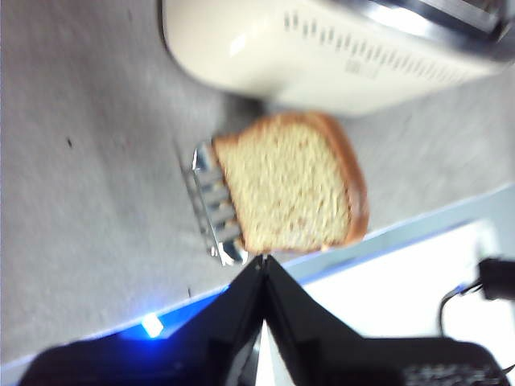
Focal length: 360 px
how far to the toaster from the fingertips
Roughly 200 mm.
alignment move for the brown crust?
38 mm right / 28 mm up.
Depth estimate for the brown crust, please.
Roughly 260 mm.
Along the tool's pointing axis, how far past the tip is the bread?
Roughly 159 mm.
